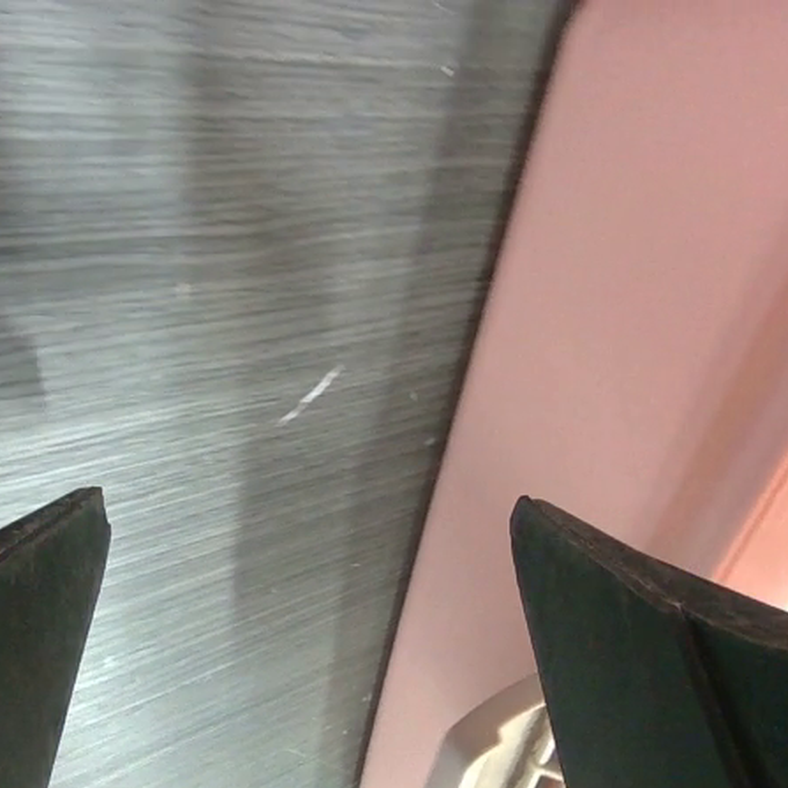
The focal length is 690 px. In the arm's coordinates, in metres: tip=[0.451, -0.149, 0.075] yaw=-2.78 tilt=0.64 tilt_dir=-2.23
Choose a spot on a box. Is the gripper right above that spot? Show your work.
Box: at (672, 265)
Going straight down, the gripper lands at: (205, 396)
Gap right in the image ≈ 0.091 m
Gap up in the image ≈ 0.042 m
Image right, in the arm's axes = (cos(yaw), sin(yaw)) = (cos(-2.78), sin(-2.78)) = (-0.935, -0.354)
Image up, in the arm's axes = (-sin(yaw), cos(yaw)) = (0.354, -0.935)
Move = gap right * image right + gap up * image up = 0.091 * (-0.935, -0.354) + 0.042 * (0.354, -0.935) = (-0.070, -0.071) m
Goal = tip + move = (0.451, -0.149) + (-0.070, -0.071) = (0.381, -0.220) m
Distance to move = sqrt((-0.070)^2 + (-0.071)^2) = 0.100 m
Lined up (within 0.02 m)? 0.100 >= 0.02, so no
